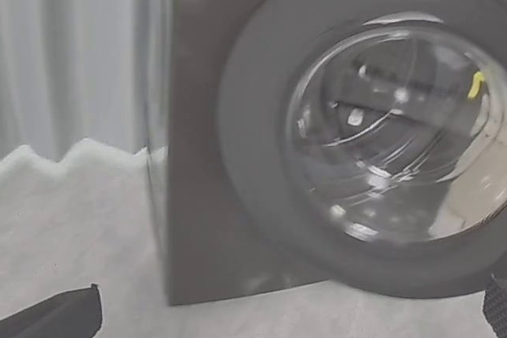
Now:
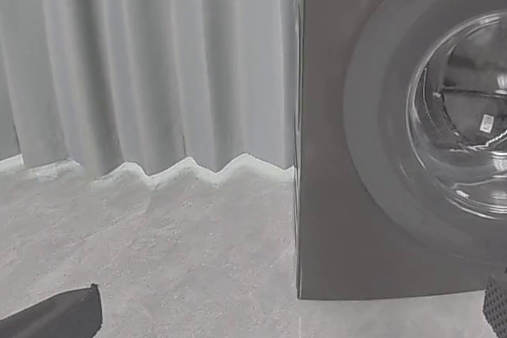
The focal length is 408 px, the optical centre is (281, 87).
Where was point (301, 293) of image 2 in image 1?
[170, 299]
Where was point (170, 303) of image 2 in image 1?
hidden
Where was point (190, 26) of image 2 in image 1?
out of view
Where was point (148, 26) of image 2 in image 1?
out of view
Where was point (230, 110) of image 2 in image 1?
[70, 91]
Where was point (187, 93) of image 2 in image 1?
[19, 74]
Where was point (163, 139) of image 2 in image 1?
out of view
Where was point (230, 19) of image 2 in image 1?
out of view
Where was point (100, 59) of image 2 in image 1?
out of view
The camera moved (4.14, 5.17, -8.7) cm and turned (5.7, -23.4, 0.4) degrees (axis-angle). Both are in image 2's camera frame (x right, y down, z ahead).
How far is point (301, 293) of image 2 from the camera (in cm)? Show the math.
In image 1: (170, 299)
Lens distortion: too large to triangulate
Depth: about 74.8 cm
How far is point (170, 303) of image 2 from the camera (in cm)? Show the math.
In image 1: hidden, so can't triangulate
Depth: about 76.3 cm
